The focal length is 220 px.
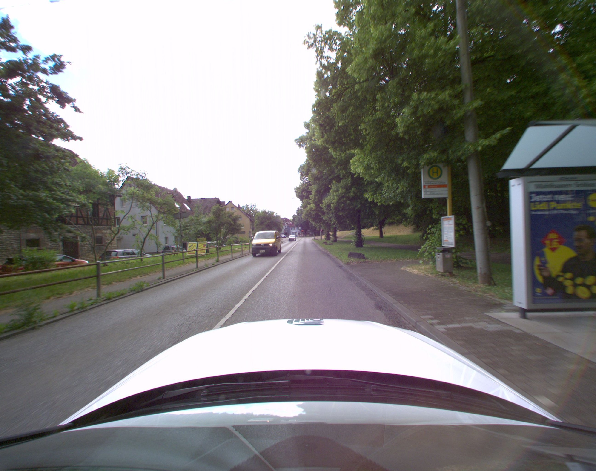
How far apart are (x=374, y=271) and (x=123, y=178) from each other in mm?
12362

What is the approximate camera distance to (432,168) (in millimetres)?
6608

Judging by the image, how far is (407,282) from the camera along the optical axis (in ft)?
21.0

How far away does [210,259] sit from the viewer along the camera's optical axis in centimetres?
1478

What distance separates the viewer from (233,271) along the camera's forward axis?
32.8 ft

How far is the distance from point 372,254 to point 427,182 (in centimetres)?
714

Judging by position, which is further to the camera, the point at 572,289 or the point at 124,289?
the point at 124,289

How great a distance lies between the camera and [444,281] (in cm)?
617

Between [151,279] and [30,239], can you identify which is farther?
[30,239]

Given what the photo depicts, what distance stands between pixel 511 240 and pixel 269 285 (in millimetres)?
5688

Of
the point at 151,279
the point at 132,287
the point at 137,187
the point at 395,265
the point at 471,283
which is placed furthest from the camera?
the point at 137,187

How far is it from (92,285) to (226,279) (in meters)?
3.87

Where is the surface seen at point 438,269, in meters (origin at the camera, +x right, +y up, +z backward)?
(4.10, -1.06, -6.69)

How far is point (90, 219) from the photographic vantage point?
34.4 ft

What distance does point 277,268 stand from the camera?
10414 millimetres

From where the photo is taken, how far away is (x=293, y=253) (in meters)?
18.1

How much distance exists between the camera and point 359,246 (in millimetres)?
19984

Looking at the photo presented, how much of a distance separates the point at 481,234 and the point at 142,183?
45.2ft

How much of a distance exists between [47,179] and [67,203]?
40.7 inches

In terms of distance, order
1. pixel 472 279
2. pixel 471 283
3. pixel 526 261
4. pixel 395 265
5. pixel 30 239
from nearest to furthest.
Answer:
pixel 526 261 → pixel 471 283 → pixel 472 279 → pixel 395 265 → pixel 30 239

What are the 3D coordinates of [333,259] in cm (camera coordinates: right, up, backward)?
(188, -149, -1330)

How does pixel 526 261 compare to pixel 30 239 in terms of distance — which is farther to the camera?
pixel 30 239

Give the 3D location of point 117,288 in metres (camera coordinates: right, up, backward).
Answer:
(-5.61, -1.64, -6.78)
